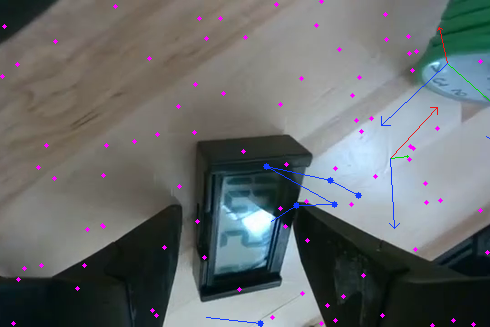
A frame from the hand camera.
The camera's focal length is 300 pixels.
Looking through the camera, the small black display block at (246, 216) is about 10.1 centimeters away.
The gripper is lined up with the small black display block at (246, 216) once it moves 0.1 centimeters to the right and 0.5 centimeters up.
